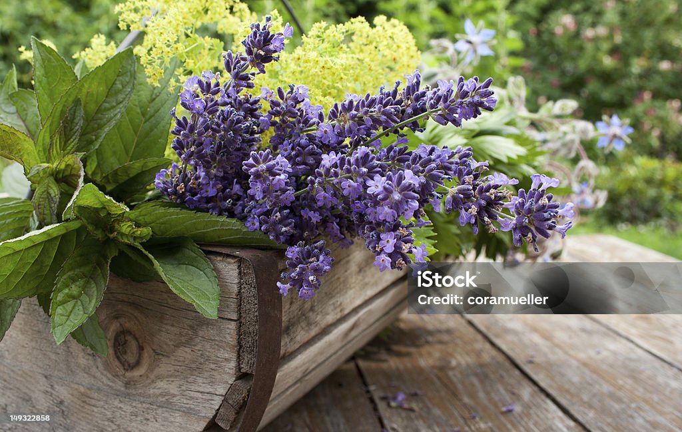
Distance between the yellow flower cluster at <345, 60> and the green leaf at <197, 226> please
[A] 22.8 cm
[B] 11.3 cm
[B]
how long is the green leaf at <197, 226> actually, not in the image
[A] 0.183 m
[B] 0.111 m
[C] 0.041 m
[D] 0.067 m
[D]
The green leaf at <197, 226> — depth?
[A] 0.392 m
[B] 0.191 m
[A]
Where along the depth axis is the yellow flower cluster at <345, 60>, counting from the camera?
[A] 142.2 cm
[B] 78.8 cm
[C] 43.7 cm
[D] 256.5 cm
[C]
